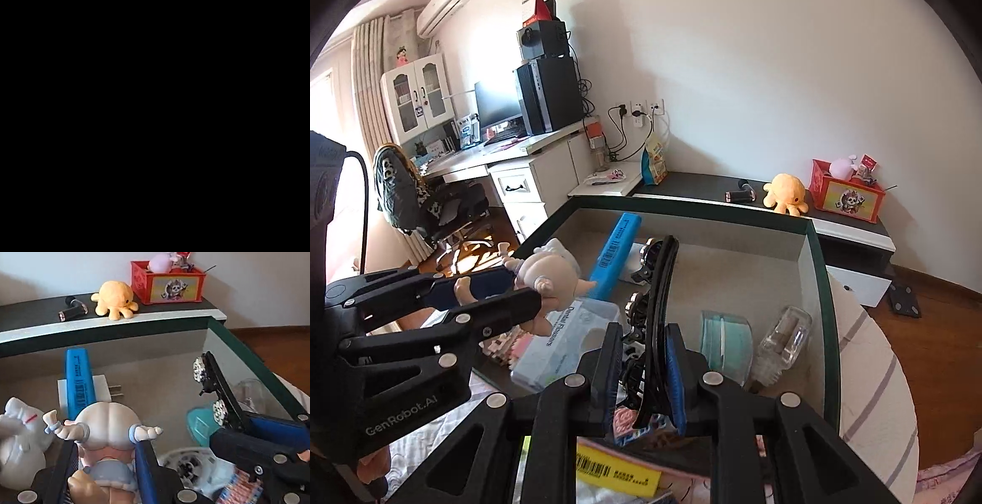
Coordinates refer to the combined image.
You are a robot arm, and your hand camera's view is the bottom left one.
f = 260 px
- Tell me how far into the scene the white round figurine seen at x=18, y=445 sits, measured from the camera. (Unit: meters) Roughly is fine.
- 0.16 m or so.
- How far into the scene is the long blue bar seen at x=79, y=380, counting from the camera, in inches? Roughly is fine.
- Looks like 9 in.
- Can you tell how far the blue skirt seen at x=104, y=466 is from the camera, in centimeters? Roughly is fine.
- Somewhere near 11 cm.
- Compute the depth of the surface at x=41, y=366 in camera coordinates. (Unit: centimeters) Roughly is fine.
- I'd say 27 cm.
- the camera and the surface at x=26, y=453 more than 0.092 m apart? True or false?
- True
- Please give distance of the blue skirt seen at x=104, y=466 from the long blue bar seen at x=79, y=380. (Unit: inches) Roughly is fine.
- Just about 5 in.
